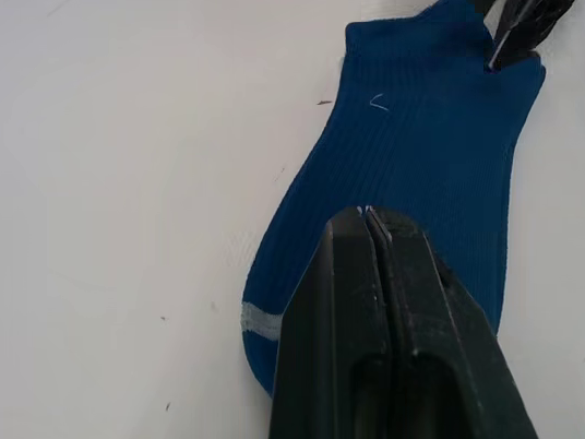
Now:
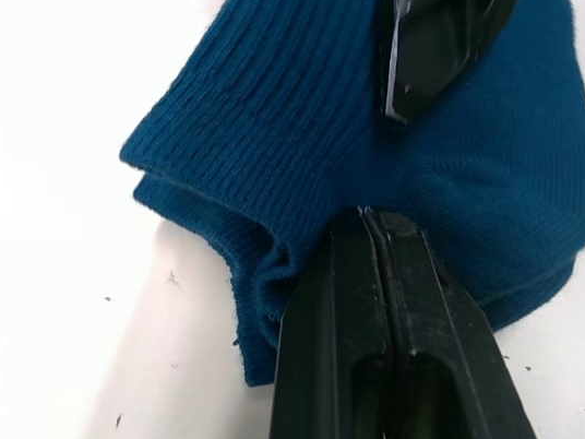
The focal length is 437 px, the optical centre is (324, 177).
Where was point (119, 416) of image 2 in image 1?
[169, 405]
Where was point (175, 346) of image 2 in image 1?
[213, 358]
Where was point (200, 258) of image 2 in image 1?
[236, 295]
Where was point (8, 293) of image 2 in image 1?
[90, 310]
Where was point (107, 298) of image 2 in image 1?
[164, 320]
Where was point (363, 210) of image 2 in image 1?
on the gripper
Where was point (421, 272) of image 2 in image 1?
on the gripper
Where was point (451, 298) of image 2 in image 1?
on the gripper
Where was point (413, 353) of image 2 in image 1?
on the gripper
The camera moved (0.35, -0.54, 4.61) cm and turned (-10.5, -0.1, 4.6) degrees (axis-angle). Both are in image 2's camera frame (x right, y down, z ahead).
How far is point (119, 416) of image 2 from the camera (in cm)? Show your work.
In image 1: (169, 405)
Lens distortion: small
With the camera's turn undone = (169, 405) rotated by (10.5, 0.1, -4.6) degrees = (196, 321)
Disparity in y = 321 − 416 = -95 px
Pixels from centre = 321 − 177 = 144 px
Depth = (focal length × move down − pixels from centre × move ahead) ÷ disparity = (437 × (-0.54) − 144 × 4.61) ÷ (-95) = (-235.98 − 663.84) ÷ (-95) = -899.82 ÷ (-95) = 9.5 cm
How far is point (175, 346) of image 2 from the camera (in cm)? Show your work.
In image 1: (213, 358)
Lens distortion: small
With the camera's turn undone = (213, 358) rotated by (10.5, 0.1, -4.6) degrees = (231, 278)
Disparity in y = 278 − 346 = -68 px
Pixels from centre = 278 − 177 = 101 px
Depth = (focal length × move down − pixels from centre × move ahead) ÷ disparity = (437 × (-0.54) − 101 × 4.61) ÷ (-68) = (-235.98 − 465.61) ÷ (-68) = -701.59 ÷ (-68) = 10.3 cm
